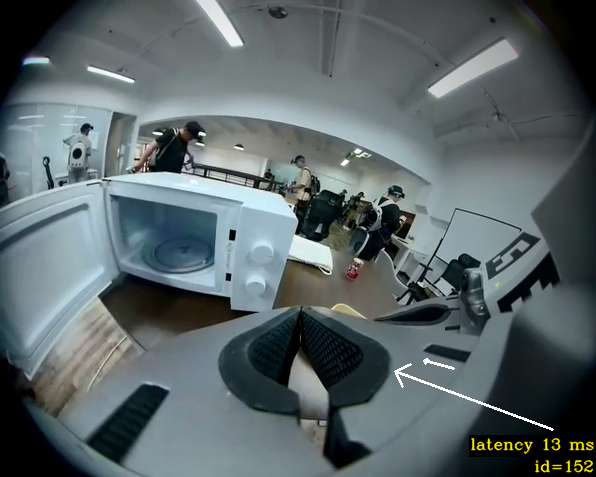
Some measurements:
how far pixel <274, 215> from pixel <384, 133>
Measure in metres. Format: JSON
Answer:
{"estimate_m": 3.1}
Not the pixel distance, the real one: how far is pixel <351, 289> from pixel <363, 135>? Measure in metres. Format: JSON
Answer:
{"estimate_m": 2.8}
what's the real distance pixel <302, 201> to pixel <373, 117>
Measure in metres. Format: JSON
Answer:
{"estimate_m": 2.1}
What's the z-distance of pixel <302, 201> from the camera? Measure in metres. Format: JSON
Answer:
{"estimate_m": 2.6}
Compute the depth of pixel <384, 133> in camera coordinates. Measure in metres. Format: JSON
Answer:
{"estimate_m": 2.0}
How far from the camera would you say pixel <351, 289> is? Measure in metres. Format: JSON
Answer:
{"estimate_m": 0.5}
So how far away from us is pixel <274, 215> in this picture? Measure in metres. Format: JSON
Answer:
{"estimate_m": 0.2}
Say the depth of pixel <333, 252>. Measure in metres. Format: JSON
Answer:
{"estimate_m": 0.8}
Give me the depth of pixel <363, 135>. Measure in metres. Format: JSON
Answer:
{"estimate_m": 2.1}
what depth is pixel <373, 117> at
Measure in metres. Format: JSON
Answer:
{"estimate_m": 1.9}
